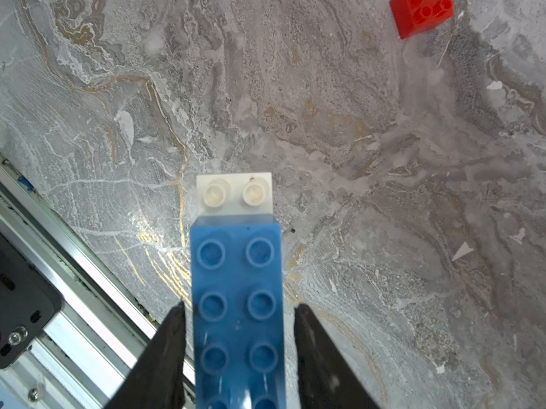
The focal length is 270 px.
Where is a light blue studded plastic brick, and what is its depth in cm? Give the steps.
Position in the image: (234, 243)
Edge pixels: (193, 316), (282, 314)
Size in pixels = √((282 − 193)² + (316 − 314)²) = 89 px
Physical size ≈ 2.8 cm
Distance from the camera = focal length × physical size ÷ size in pixels = 270 × 2.8 ÷ 89 = 8.5 cm
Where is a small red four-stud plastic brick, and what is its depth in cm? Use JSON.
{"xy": [421, 4], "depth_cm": 21.2}
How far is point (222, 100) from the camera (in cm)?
23.0
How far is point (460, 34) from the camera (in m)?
0.232
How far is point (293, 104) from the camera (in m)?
0.231
